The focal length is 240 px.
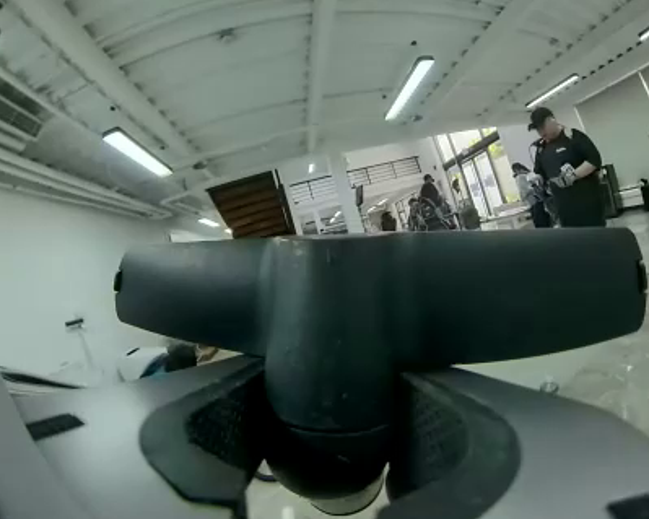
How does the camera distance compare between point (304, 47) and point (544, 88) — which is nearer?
point (304, 47)

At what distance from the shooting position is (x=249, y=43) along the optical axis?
1.490 metres

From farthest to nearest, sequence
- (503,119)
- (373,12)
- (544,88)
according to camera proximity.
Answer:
(503,119)
(544,88)
(373,12)

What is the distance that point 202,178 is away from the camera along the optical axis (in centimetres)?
355.6

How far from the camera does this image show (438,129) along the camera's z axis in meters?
3.849

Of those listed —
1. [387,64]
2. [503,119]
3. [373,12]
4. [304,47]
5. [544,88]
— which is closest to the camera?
[373,12]

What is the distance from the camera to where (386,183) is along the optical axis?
17.003 ft

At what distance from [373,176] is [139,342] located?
526.3cm

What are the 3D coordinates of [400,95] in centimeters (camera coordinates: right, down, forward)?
(85.2, -182.0, 230.6)

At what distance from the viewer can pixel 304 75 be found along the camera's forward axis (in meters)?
2.090

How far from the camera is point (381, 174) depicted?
519.1 cm

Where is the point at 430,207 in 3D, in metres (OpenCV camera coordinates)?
(1.493, -0.716, 3.236)

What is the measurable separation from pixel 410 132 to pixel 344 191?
1.640 meters

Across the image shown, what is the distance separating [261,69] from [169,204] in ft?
9.376

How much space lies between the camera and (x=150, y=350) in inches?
101.84

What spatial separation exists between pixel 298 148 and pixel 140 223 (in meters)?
2.945

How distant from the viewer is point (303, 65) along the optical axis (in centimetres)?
193.9

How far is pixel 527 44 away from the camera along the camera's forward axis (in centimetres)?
181.5

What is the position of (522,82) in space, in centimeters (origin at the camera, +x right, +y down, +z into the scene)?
(331.4, -286.5, 274.3)

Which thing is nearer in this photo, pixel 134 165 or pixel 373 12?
pixel 373 12

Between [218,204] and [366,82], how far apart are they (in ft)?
10.564

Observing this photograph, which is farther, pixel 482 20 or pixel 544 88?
pixel 544 88

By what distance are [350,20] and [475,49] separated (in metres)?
1.608
